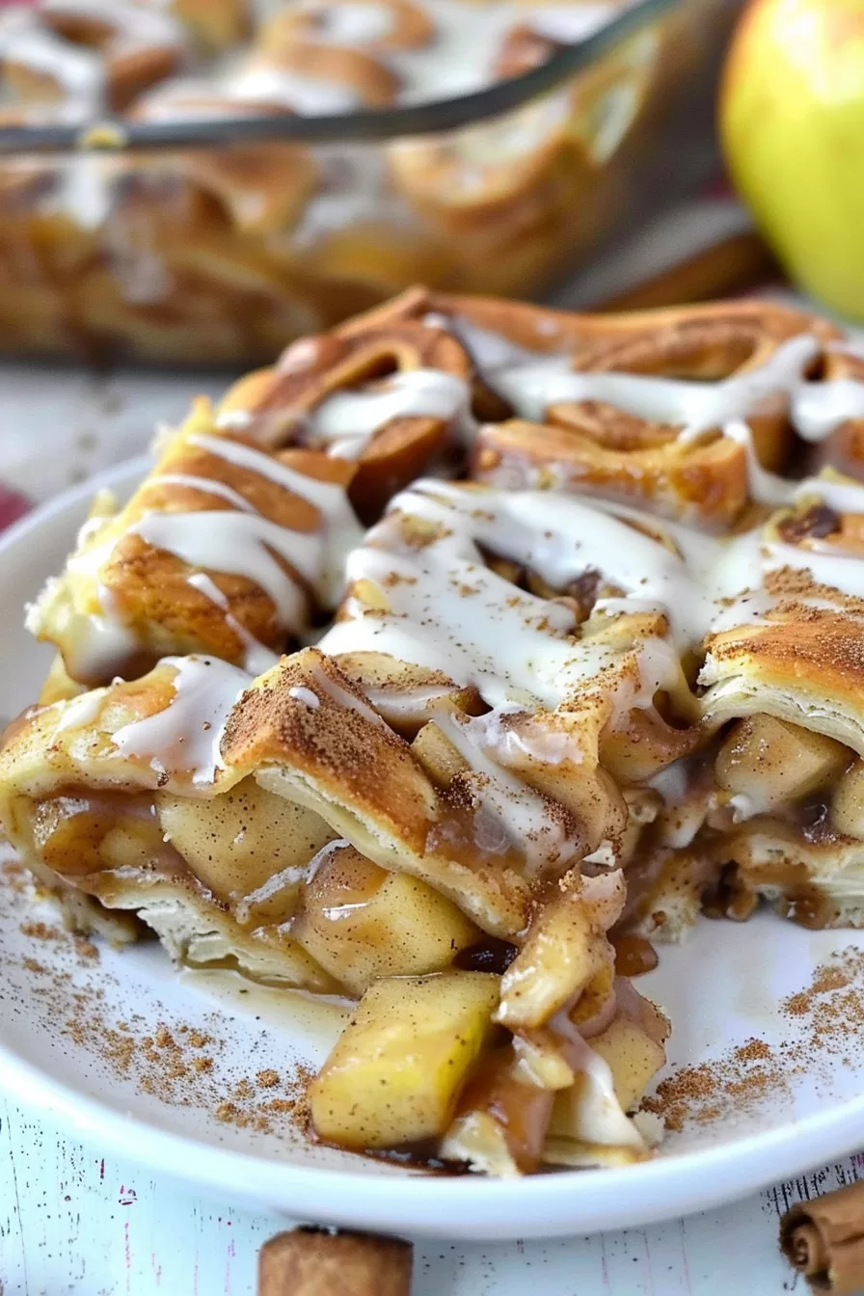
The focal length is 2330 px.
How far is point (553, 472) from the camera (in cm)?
40.8
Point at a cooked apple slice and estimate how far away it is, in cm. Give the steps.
Location: (403, 1059)
Opposite edges: (328, 1142), (482, 972)
Size in the image = √((482 − 328)² + (1142 − 972)²) = 229 px
True size ≈ 3.3 cm
Depth = focal length × true size ÷ size in the image = 2330 × 3.3 ÷ 229 = 33.6 cm
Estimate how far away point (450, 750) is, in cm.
35.7
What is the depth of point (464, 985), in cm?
34.7
